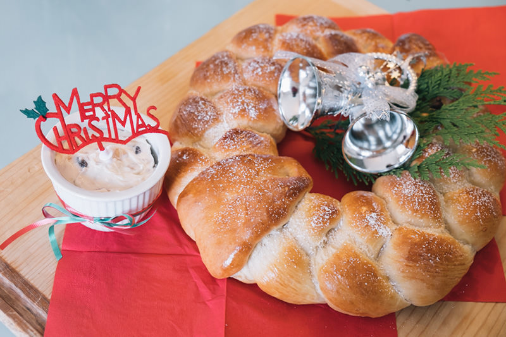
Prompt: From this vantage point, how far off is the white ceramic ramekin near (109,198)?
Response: Approximately 49.3 centimeters

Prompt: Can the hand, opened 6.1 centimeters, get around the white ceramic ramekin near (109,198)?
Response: No

